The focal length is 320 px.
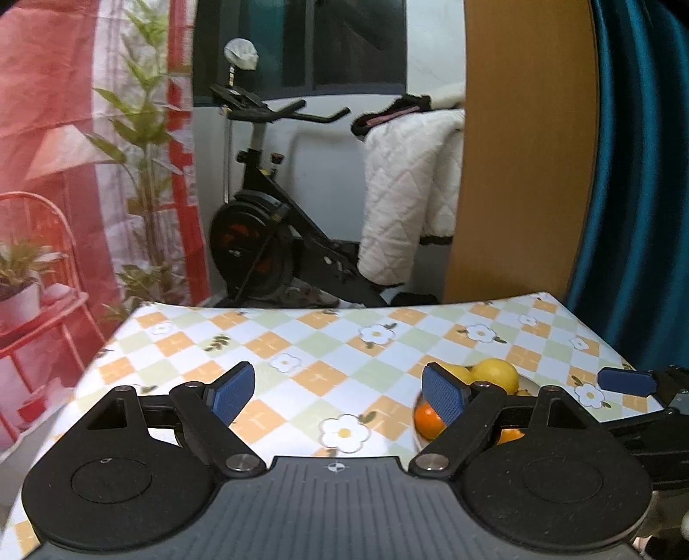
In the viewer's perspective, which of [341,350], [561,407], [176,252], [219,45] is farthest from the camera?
[219,45]

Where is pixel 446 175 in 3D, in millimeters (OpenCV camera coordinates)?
(300, -318, 811)

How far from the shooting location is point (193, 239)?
41.89 inches

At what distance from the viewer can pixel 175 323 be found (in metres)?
0.523

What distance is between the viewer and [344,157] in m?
1.309

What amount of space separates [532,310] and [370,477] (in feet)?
2.114

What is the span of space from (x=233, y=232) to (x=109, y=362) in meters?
0.994

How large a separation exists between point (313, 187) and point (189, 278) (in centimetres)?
69.9

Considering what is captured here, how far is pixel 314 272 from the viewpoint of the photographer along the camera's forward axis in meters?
1.292

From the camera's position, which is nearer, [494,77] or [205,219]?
[494,77]

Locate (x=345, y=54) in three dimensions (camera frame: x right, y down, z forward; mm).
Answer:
(36, -1101, 1198)

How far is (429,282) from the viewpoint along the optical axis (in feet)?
4.390

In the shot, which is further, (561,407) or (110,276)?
(110,276)

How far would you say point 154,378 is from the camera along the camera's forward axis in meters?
0.397

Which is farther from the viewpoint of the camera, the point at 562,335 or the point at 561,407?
the point at 562,335

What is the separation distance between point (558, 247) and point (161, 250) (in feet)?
3.723

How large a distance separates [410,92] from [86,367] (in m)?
1.486

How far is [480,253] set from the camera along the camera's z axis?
0.689 m

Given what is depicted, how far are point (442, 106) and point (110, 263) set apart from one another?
1078 millimetres

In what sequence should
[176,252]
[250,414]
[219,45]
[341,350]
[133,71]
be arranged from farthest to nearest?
[219,45], [176,252], [133,71], [341,350], [250,414]

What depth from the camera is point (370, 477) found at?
5.4 cm

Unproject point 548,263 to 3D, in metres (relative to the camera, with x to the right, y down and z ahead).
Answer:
(0.485, -0.066, 0.626)

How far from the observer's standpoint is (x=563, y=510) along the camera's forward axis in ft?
0.118
